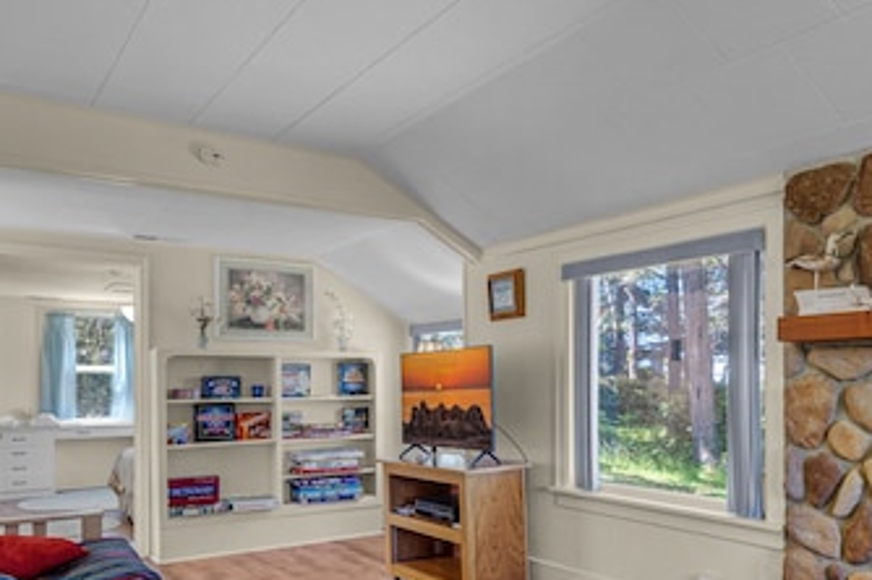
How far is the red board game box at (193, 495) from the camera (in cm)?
534.0
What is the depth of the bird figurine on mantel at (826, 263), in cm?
282.3
